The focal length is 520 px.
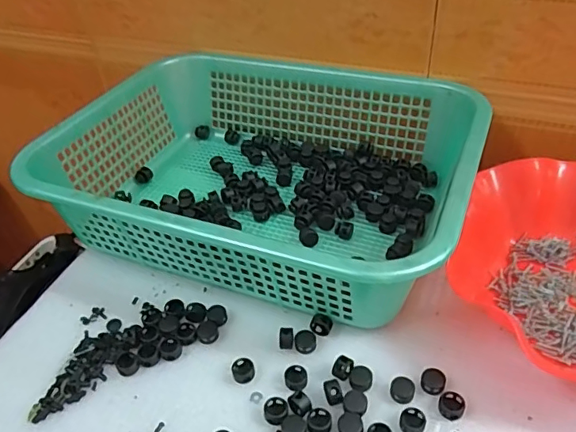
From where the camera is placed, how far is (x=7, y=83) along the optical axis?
1027 millimetres

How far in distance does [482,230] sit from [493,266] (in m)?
0.033

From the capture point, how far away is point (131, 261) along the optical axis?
496mm

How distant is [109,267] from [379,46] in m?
0.361

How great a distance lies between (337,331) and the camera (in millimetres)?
424

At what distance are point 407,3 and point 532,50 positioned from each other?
0.419ft

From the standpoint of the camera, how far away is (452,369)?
1.284ft

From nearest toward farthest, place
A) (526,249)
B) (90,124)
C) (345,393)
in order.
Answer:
1. (345,393)
2. (526,249)
3. (90,124)

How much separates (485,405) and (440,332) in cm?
6.8

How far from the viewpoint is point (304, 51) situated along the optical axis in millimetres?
600

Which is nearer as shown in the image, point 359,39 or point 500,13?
point 500,13

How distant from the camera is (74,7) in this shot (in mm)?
687

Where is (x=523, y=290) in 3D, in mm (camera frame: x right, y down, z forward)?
(196, 62, 433)

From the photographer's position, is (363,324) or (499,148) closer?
(363,324)

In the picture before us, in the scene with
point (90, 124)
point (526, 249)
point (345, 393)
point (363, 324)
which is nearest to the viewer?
point (345, 393)

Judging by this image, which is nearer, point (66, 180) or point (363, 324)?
point (363, 324)

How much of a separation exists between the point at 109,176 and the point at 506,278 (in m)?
0.414

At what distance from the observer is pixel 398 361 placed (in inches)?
15.74

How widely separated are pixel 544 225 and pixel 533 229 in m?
0.011

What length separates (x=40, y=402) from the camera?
0.389 meters

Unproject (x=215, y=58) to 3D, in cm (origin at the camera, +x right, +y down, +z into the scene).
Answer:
(-8.9, -19.3, 63.2)

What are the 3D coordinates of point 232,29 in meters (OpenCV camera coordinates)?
(-0.067, -0.225, 0.624)

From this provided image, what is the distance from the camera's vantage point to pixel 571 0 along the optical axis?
460mm
